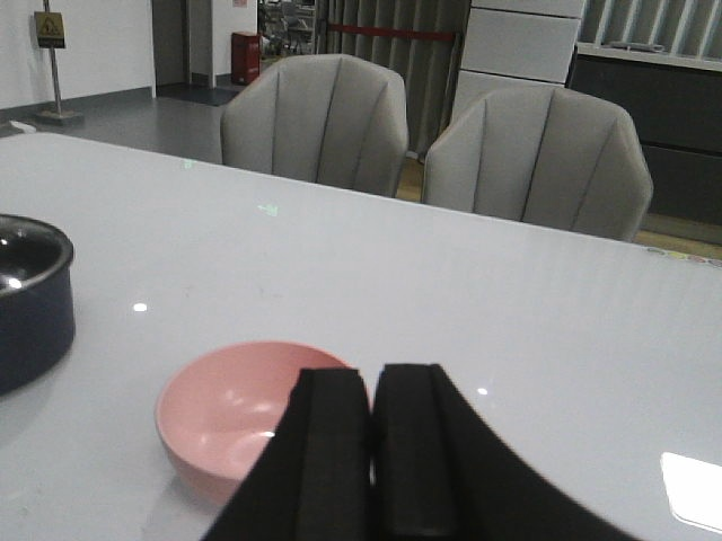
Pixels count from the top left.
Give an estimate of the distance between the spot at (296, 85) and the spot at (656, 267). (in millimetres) Roughly 961 mm.
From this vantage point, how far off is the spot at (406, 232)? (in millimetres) Roughly 801 mm.
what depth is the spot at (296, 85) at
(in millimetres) Roughly 1406 mm.
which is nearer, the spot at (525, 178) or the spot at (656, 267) The spot at (656, 267) is nearer.
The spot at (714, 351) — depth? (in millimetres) The depth is 590 mm.
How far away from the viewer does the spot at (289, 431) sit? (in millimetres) It's about 91 mm away.
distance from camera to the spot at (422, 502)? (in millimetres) Its depth is about 79 mm.
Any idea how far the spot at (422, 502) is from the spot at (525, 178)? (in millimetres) approx 1275 mm
